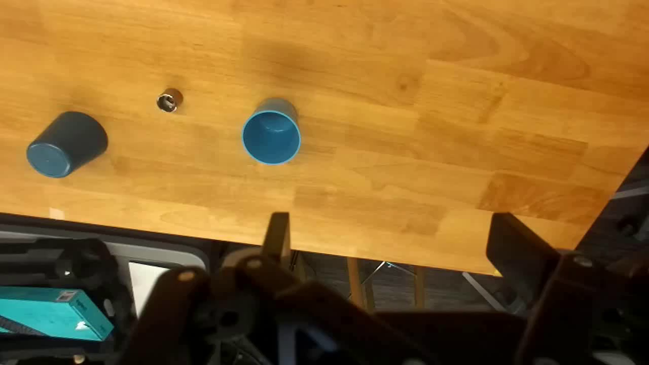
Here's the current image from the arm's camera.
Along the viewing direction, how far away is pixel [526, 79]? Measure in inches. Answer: Pixel [526, 79] sits about 20.6 inches away.
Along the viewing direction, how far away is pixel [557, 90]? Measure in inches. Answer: Pixel [557, 90] sits about 20.9 inches away.
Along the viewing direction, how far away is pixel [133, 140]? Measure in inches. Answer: Pixel [133, 140] sits about 22.7 inches away.
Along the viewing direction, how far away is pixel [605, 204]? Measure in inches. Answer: Pixel [605, 204] sits about 25.1 inches away.
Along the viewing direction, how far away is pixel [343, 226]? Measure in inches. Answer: Pixel [343, 226] sits about 26.2 inches away.
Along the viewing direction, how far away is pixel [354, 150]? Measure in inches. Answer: Pixel [354, 150] sits about 23.0 inches away.
